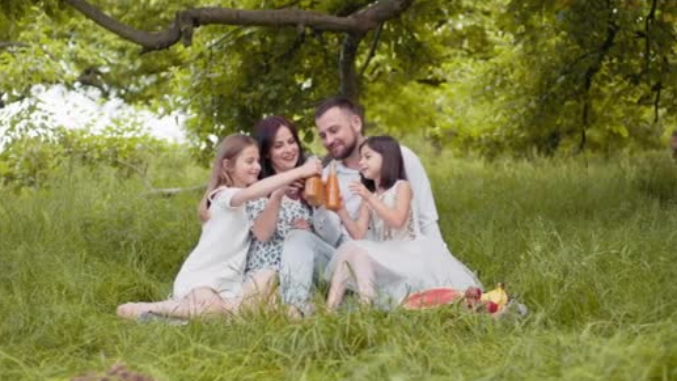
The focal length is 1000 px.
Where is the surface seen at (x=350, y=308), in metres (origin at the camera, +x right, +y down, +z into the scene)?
(0.05, 0.53, 4.49)

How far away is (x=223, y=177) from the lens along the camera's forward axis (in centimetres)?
576

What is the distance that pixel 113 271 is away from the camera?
6.06m

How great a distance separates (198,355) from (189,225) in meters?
3.63

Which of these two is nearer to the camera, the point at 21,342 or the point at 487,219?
the point at 21,342

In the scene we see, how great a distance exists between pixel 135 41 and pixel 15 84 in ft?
23.1

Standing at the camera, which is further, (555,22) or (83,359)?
(555,22)

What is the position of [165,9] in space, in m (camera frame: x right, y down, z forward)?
(-3.67, -3.83, 21.18)

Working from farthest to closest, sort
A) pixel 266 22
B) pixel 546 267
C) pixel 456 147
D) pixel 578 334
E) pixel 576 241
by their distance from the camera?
pixel 456 147
pixel 266 22
pixel 576 241
pixel 546 267
pixel 578 334

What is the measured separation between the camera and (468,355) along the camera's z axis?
13.0ft

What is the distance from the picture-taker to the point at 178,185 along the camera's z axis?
13.1 m

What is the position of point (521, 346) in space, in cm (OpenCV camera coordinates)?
(72, 61, 391)

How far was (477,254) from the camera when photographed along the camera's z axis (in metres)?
6.52

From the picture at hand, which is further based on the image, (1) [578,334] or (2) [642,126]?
(2) [642,126]

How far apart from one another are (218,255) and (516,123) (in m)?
7.60

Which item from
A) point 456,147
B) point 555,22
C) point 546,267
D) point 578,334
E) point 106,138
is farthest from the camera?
point 456,147

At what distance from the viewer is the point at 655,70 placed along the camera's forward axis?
943cm

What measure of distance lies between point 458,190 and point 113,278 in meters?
4.95

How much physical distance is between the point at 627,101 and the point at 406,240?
7211 millimetres

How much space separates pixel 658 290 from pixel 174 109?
649 centimetres

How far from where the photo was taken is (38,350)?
4482mm

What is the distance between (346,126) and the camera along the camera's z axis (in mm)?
5806

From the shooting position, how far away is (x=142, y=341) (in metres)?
4.59
